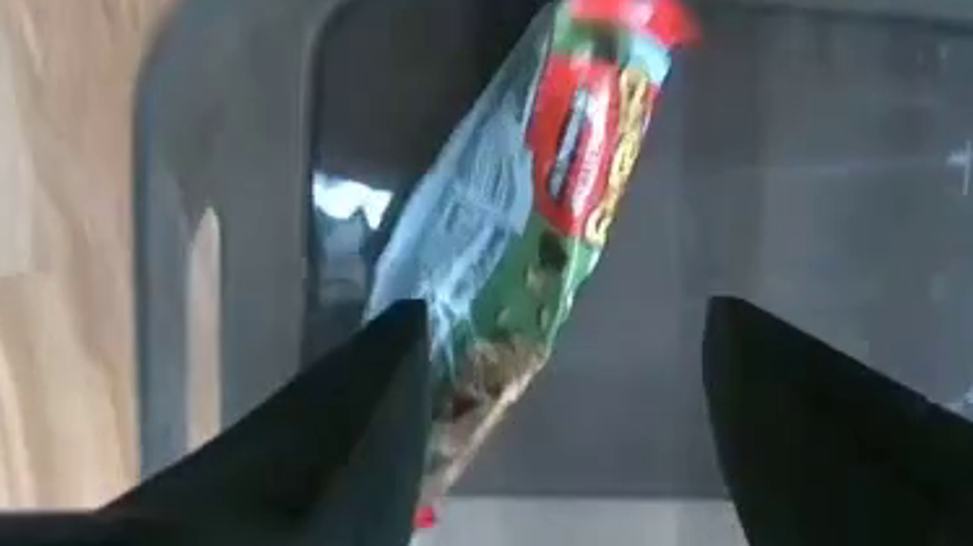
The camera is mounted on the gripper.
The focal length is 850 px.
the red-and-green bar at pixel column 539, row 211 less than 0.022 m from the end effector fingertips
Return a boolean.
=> False
